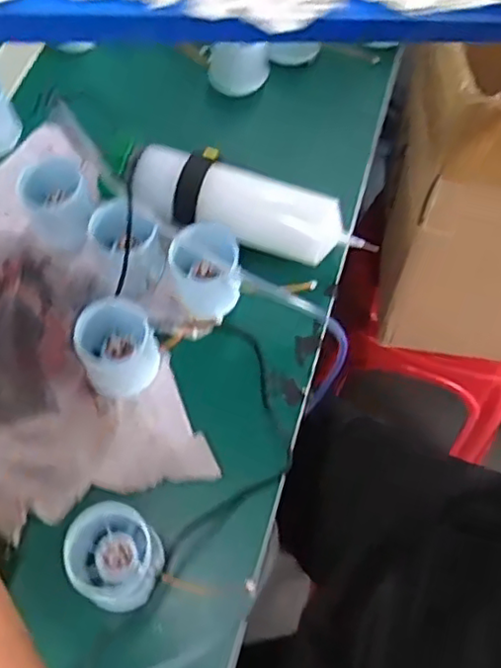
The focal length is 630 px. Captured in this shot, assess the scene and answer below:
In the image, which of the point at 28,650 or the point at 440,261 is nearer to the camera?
the point at 28,650

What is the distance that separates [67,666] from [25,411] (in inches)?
6.85

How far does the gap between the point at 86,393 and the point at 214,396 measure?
9.6 cm

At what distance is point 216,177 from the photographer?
504 millimetres

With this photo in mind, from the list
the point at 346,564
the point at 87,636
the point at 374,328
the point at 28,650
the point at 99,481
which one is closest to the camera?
the point at 28,650

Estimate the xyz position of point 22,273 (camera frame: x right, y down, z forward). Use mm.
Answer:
(-186, -49, 511)

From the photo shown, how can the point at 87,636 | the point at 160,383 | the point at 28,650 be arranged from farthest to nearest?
the point at 160,383
the point at 87,636
the point at 28,650

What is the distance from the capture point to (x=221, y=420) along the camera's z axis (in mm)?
455

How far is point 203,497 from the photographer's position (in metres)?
0.43

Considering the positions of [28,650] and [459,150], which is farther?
[459,150]

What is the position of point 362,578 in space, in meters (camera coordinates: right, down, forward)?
(0.091, 0.200, 0.513)

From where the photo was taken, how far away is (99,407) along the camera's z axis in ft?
1.51

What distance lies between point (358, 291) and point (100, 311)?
421 mm

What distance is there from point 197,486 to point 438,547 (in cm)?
18.9

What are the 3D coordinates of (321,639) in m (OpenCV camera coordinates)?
(0.058, 0.251, 0.513)

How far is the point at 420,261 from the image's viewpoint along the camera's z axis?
24.87 inches

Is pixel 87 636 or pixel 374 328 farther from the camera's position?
pixel 374 328

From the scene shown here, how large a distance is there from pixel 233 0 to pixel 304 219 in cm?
30.5

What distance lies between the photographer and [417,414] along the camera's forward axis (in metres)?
1.00

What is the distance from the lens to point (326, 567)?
1.744 ft

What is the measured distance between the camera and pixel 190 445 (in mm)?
442

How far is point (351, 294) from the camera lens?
791 millimetres

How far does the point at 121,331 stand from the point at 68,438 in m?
0.08
